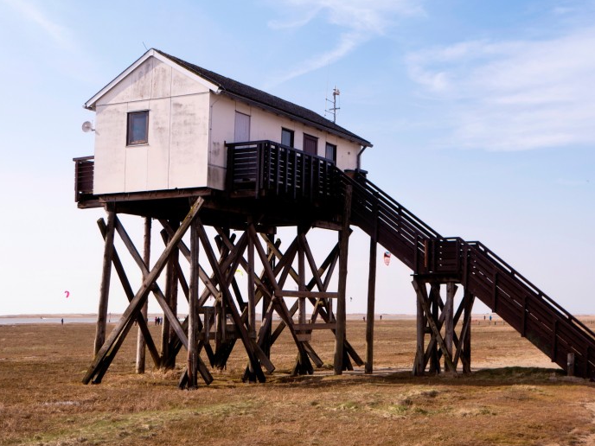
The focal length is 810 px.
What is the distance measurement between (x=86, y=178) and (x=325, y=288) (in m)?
8.92

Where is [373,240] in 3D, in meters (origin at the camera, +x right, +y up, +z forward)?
(2.40, -0.56, 25.78)

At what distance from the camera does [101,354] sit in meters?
23.2

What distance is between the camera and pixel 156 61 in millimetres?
23932

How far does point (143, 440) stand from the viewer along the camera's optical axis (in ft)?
43.8

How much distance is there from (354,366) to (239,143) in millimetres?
11081

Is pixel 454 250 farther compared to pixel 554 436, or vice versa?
pixel 454 250

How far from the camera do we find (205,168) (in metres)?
22.6

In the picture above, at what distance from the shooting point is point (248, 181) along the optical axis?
2301 centimetres

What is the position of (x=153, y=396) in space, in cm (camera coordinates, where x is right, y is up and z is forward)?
(-349, -420, 1964)

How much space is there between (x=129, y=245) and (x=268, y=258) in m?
6.37

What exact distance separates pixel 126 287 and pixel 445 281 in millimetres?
9824

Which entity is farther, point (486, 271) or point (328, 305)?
point (328, 305)

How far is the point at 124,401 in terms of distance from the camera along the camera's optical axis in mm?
18606

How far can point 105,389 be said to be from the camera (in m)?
21.3

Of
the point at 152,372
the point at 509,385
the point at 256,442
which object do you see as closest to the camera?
the point at 256,442

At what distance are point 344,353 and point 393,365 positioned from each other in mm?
2649

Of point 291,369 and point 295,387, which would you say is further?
point 291,369

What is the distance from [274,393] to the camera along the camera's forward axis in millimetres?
20136

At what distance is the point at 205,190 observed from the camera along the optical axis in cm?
2263

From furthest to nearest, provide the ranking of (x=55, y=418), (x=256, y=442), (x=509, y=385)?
1. (x=509, y=385)
2. (x=55, y=418)
3. (x=256, y=442)

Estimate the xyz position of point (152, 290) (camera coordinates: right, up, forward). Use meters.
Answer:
(-4.29, -2.01, 24.03)

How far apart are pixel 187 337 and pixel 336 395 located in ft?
19.3
